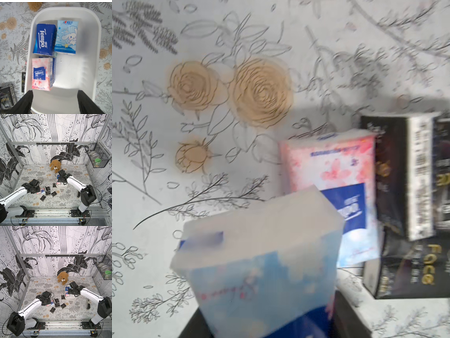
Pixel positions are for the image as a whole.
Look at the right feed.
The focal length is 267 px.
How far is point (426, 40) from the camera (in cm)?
17.6
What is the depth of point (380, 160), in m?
0.154
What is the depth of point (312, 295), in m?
0.071
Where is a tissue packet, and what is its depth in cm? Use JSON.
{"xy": [255, 273], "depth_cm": 6.5}
